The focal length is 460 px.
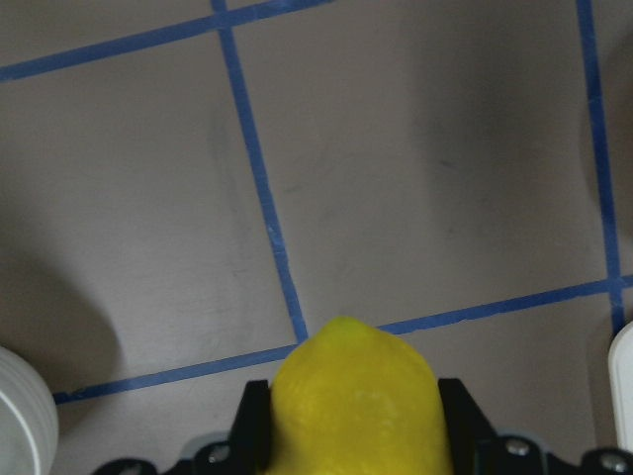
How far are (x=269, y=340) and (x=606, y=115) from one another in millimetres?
288

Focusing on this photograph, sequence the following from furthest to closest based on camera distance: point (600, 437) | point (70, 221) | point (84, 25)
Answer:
point (600, 437), point (70, 221), point (84, 25)

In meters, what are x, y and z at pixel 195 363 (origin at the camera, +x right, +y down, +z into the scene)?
(-0.094, 0.097, 0.353)

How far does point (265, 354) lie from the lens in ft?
1.15

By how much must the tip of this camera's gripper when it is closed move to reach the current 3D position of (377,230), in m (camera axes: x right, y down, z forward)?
(0.031, -0.063, 0.172)

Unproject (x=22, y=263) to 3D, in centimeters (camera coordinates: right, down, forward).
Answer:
(-21.8, 1.9, 33.6)

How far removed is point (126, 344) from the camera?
1.147 feet

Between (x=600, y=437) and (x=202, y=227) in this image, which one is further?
(x=600, y=437)

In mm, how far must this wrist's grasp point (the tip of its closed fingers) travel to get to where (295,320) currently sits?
188

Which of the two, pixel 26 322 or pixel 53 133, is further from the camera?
pixel 26 322

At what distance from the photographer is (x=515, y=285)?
34.0 centimetres

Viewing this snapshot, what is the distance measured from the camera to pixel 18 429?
31.0cm

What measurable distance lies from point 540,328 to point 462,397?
0.24 meters

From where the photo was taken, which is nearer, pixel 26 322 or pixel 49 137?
pixel 49 137

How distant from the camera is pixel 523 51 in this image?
307mm

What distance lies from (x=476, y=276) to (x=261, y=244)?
159mm

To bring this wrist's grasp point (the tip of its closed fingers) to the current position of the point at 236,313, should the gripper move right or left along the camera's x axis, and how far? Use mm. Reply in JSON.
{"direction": "left", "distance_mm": 73}

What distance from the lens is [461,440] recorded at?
129mm

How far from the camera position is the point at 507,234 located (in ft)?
1.09

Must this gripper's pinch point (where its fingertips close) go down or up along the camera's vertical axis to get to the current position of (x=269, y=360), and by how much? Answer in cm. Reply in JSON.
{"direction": "down", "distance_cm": 3.7}

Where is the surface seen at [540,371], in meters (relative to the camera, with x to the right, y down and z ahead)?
(0.171, 0.103, 0.355)

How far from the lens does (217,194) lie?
0.33 metres

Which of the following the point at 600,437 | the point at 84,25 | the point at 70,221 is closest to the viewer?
the point at 84,25

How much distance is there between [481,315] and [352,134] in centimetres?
16.5

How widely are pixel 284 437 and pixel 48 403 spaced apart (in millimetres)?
263

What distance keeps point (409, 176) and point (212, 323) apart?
0.18 meters

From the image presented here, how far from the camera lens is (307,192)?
1.070 ft
